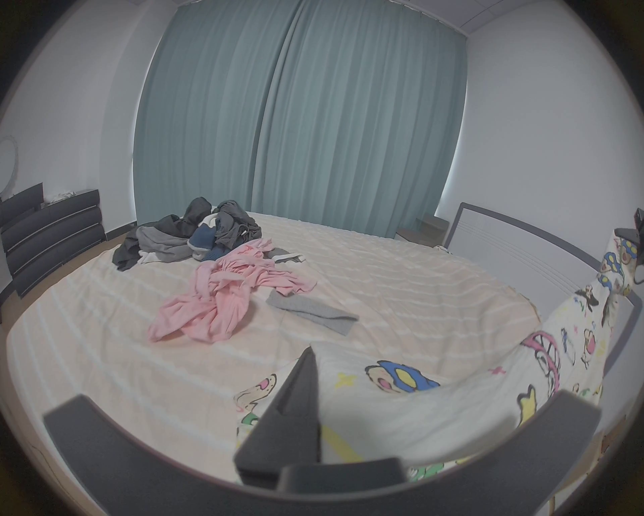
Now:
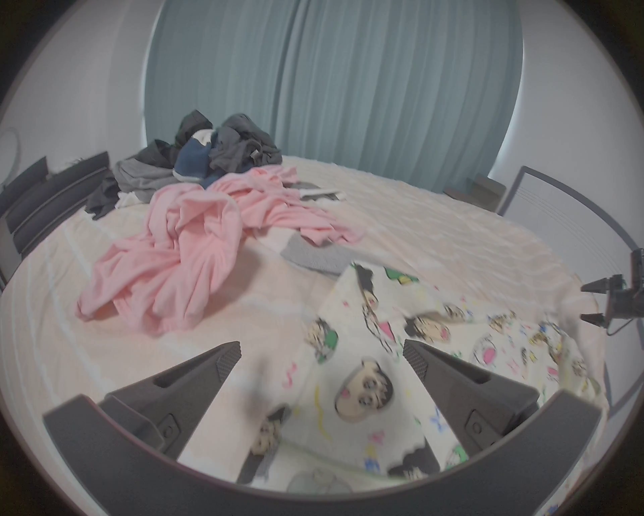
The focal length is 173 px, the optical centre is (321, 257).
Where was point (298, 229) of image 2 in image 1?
[274, 287]
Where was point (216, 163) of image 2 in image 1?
[220, 240]
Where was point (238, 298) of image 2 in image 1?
[247, 324]
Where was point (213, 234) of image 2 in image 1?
[234, 294]
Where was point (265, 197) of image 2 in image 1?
[255, 269]
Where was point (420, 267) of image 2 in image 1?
[347, 303]
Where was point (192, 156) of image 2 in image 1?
[203, 235]
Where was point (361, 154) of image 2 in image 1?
[324, 206]
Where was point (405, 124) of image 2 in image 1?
[359, 181]
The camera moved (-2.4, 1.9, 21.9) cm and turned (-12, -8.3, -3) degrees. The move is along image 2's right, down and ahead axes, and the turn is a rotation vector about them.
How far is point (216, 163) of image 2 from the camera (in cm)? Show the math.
Match in image 1: (220, 240)
Lens distortion: too large to triangulate
Estimated depth ≈ 29.2 cm
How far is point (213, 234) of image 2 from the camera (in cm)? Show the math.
Match in image 1: (234, 294)
Lens distortion: too large to triangulate
Estimated depth ≈ 15.8 cm
